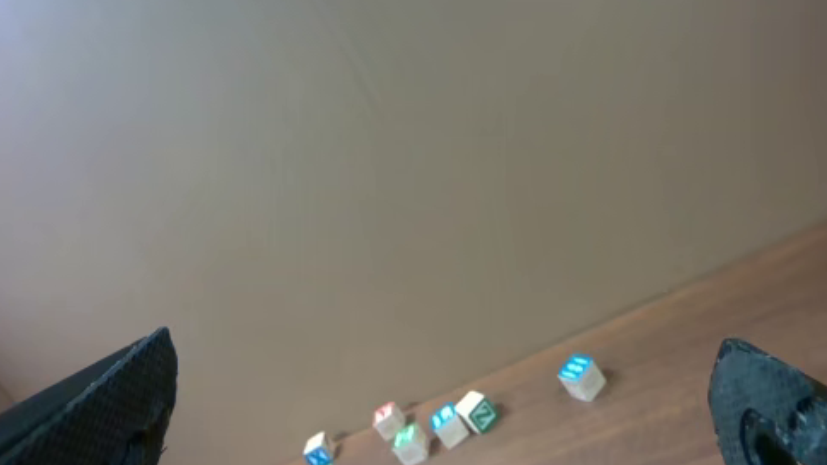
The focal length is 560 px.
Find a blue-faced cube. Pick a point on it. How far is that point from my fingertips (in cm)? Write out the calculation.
Where the fingertips would meet: at (443, 364), depth ≈ 9.5 cm
Blue-faced cube: at (580, 373), depth ≈ 55.5 cm
Forward = object depth - fingertip depth = 55.5 - 9.5 = 46.0 cm
Right of the fingertips ≈ 13.7 cm
Down from the fingertips ≈ 17.9 cm
Total distance = sqrt(forward^2 + right^2 + down^2) = sqrt(46.0^2 + 13.7^2 + 17.9^2) = 51.2 cm
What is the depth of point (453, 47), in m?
0.606
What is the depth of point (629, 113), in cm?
59.2
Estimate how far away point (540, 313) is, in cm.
68.2
